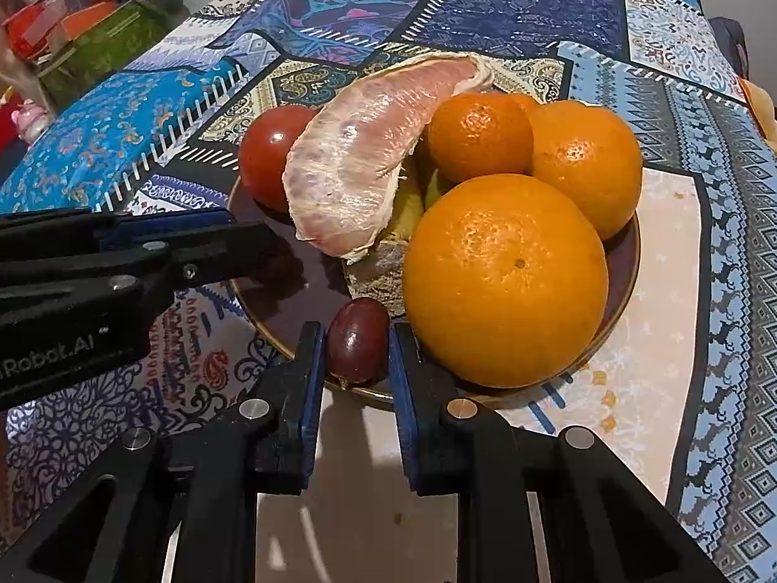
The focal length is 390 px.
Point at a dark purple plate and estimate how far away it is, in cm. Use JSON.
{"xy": [295, 304], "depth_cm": 15.3}
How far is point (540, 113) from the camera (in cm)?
14.1
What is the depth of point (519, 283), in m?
0.09
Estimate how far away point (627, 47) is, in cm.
24.8
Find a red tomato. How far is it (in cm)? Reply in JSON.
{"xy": [270, 153], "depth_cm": 16.5}
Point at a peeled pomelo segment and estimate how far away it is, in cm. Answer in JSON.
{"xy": [357, 159], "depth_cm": 13.4}
